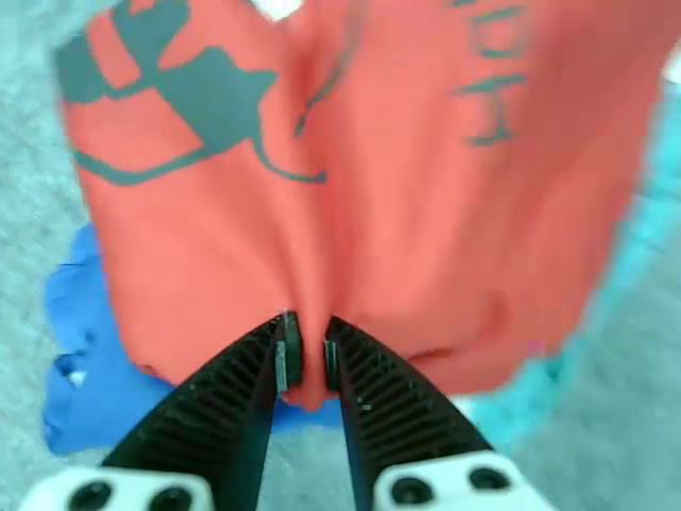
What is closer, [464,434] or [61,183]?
[464,434]

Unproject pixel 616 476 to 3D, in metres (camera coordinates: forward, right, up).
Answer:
(0.235, 0.140, -0.110)

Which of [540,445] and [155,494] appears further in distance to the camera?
[540,445]

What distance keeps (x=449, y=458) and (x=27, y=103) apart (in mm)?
201

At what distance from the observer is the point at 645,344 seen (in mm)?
222

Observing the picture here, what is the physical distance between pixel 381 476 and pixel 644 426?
0.213 metres

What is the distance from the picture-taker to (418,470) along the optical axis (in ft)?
0.245

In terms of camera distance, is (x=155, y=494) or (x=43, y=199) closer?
(x=155, y=494)

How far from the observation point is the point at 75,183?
199 mm

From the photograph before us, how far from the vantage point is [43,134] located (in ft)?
0.641

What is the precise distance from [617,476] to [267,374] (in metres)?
0.216

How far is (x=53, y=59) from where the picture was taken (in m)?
0.189

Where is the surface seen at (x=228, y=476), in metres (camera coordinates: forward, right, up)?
(0.079, -0.016, -0.037)

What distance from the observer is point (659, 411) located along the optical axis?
0.229 meters

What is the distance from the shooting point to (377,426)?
0.292 ft

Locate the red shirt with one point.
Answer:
(374, 161)

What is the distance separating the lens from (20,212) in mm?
201

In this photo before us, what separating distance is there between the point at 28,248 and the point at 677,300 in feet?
0.934
